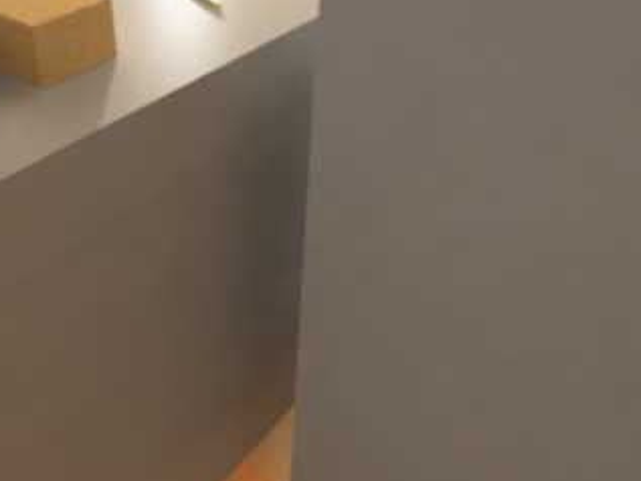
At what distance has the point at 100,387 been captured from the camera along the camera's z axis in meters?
0.421

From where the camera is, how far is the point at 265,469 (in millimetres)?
638

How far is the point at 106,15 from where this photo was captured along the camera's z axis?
1.237 ft

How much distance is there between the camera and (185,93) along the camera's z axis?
37.8 cm

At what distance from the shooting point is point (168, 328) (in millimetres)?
458

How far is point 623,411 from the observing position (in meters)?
0.370

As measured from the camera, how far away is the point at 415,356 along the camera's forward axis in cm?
42.2
